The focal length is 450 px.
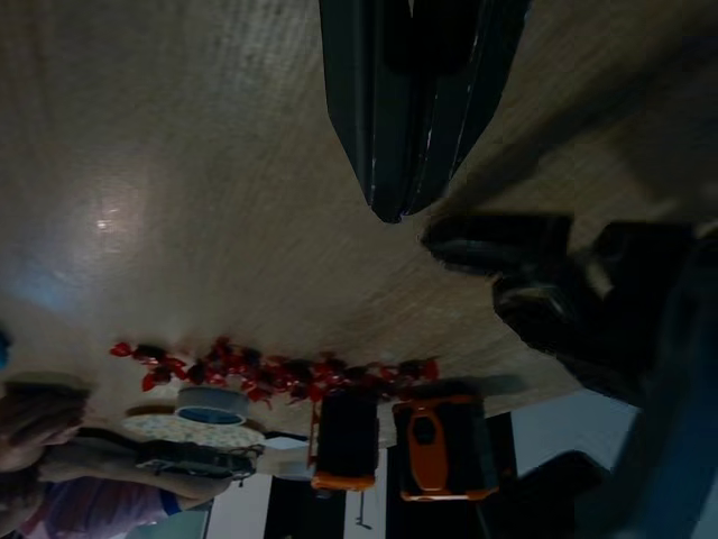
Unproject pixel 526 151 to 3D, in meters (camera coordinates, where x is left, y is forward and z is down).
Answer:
(-0.062, 0.163, -0.047)

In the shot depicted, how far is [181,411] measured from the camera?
491 mm

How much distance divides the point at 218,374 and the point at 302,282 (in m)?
0.169

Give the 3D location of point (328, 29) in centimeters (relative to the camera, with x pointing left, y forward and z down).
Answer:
(0.5, 6.6, -3.7)

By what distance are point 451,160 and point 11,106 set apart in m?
0.169

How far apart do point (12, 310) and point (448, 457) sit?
0.357m

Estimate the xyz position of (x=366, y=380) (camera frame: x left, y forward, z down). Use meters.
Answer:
(-0.006, 0.393, 0.091)

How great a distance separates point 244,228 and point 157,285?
9.3cm

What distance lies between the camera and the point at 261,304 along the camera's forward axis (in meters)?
0.289

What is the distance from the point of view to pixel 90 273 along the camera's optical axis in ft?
0.862

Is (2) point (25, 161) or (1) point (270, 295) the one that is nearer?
(2) point (25, 161)

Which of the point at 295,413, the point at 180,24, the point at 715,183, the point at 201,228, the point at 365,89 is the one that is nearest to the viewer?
the point at 365,89

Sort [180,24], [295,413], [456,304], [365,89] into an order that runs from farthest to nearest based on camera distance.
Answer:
[295,413] → [456,304] → [180,24] → [365,89]

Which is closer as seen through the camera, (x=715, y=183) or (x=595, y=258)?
(x=715, y=183)

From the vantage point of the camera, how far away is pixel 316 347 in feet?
1.151

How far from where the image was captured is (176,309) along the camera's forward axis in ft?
0.987

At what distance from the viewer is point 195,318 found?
0.313 meters

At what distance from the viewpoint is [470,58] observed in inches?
2.43

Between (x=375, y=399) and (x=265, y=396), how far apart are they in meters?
0.108

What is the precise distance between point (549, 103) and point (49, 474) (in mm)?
918

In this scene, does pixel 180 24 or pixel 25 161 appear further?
pixel 25 161

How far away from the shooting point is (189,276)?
0.853 ft

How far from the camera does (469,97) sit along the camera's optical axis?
0.066 metres
